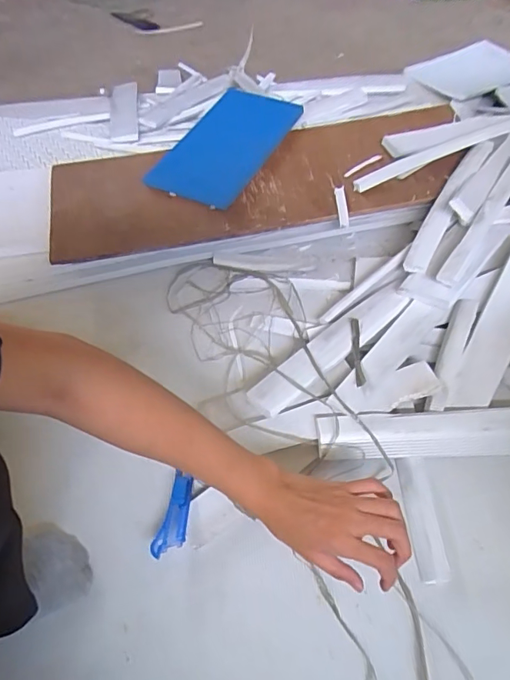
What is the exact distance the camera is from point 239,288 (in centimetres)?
72.4

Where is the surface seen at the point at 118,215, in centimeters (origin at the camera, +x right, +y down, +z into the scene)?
(-21.8, -19.6, 76.9)

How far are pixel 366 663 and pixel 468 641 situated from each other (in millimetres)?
99

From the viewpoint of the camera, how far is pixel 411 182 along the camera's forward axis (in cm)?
75.5

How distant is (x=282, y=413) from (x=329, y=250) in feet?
1.05

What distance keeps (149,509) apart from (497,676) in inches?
14.76

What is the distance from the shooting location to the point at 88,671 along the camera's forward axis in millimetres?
430

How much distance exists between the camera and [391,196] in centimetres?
74.2

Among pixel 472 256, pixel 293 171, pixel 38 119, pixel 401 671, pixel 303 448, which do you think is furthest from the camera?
pixel 38 119

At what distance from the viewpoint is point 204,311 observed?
27.81 inches

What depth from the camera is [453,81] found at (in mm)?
1003

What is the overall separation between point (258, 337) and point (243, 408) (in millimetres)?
116

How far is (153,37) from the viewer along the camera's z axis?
146.9 centimetres

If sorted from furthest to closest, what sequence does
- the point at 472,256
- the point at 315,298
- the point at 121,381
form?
the point at 315,298 → the point at 472,256 → the point at 121,381

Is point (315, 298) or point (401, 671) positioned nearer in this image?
point (401, 671)

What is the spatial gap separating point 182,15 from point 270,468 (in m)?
1.63

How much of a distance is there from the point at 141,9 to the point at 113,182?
1.11 meters

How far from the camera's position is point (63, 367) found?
0.31 metres

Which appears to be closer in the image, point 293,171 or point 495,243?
point 495,243

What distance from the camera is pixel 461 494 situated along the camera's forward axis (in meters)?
0.51

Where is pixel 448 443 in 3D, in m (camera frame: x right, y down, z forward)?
(0.217, 0.118, 0.526)

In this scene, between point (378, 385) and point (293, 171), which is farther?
point (293, 171)

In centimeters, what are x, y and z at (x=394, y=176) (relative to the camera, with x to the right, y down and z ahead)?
(21.7, -25.1, 75.7)
